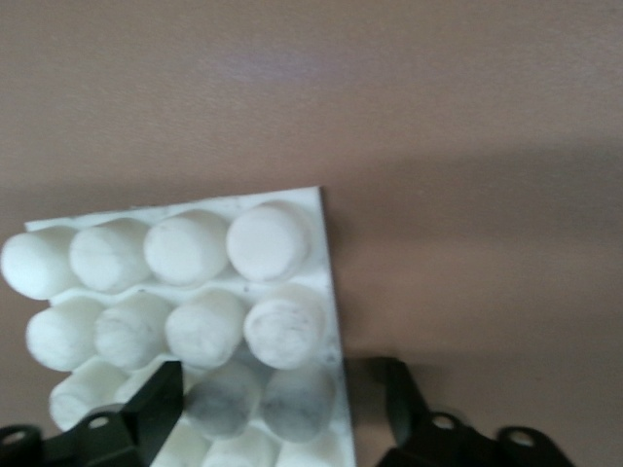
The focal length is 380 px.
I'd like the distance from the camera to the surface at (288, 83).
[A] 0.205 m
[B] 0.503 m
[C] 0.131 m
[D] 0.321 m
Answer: [C] 0.131 m
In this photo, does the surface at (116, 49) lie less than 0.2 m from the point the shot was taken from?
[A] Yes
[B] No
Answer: [A] Yes
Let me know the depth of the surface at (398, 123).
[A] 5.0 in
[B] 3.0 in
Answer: [A] 5.0 in
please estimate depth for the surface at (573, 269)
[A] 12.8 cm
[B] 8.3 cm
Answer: [A] 12.8 cm
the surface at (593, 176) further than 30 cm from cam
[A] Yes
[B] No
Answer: [B] No
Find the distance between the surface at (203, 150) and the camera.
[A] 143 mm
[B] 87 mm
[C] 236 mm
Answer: [A] 143 mm
